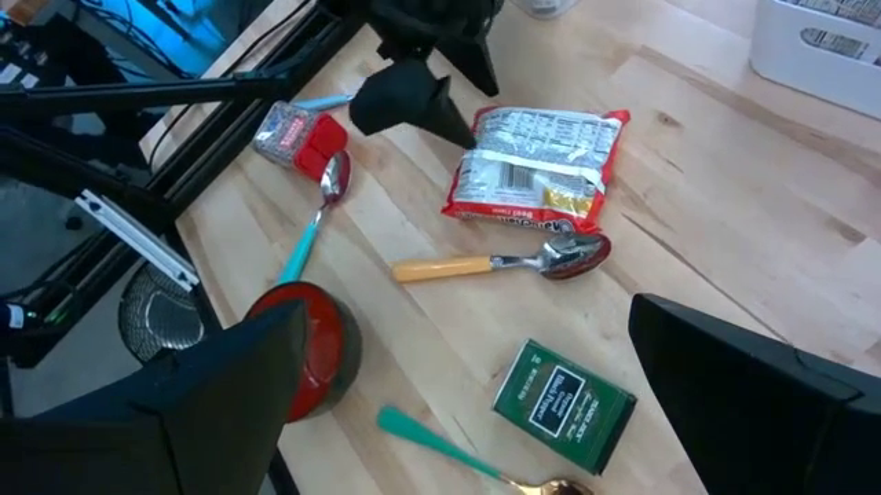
If the photo is rotated 180 degrees, on which side of the gold spoon at (395, 424) does the packet at (533, 173) appear, left or right?
[1] right [2] left
Answer: 2
Is the gripper's horizontal pixel coordinate smaller or larger than the light-blue-handled spoon at (337, 171)'s, when x is measured from the right edge of the camera image?
[1] smaller [2] larger
Answer: 1
If the robot clears objects from right to left in the image, which does it pick first, the light-blue-handled spoon at (337, 171) or the packet at (533, 173)?
[1] the light-blue-handled spoon [2] the packet
Answer: 2
If I slice the image with a vertical cut through the gripper, which piece, left or right, would contain the gold spoon at (395, 424)?
[1] left [2] right
Answer: 1
